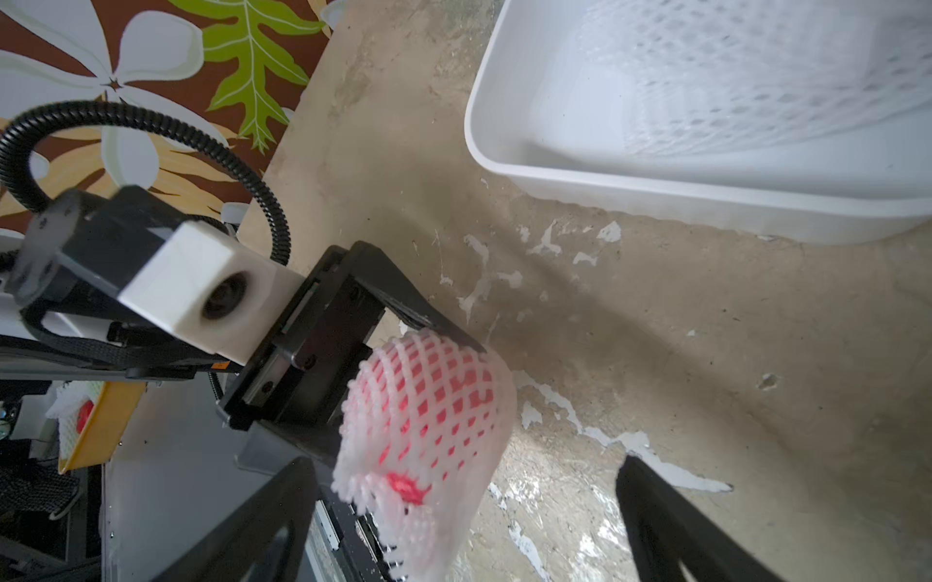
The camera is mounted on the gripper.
Question: Is the white tray at pixel (x=842, y=174) positioned to the left or right of the gripper in this frame?
Answer: The answer is right.

Question: What advance is still needed to bring the fingertips level with the white tray at pixel (x=842, y=174)? I need it in mm.
Answer: That'd be 107 millimetres.

Question: In the wrist-mounted camera's picture, how far above or below the tool's aim does the white tray at pixel (x=842, y=174) appear? I need it in mm.
Answer: Shift 63 millimetres up to line up.

